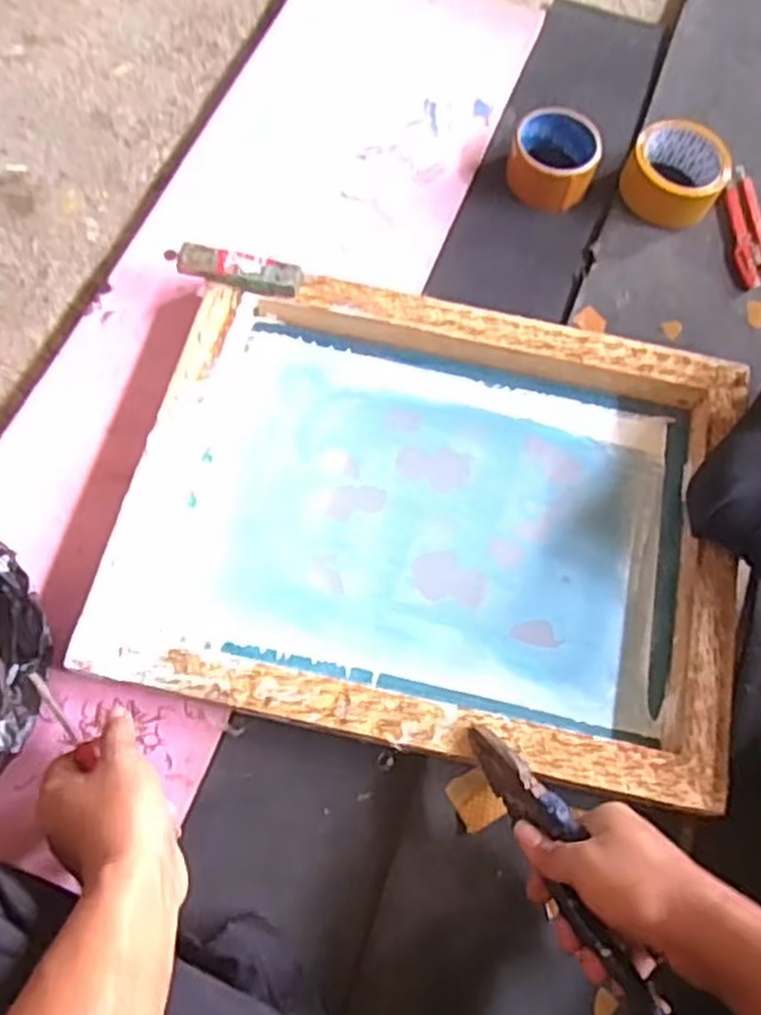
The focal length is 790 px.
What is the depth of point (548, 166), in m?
0.763
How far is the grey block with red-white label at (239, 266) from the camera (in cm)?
68.7
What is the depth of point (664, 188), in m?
0.764
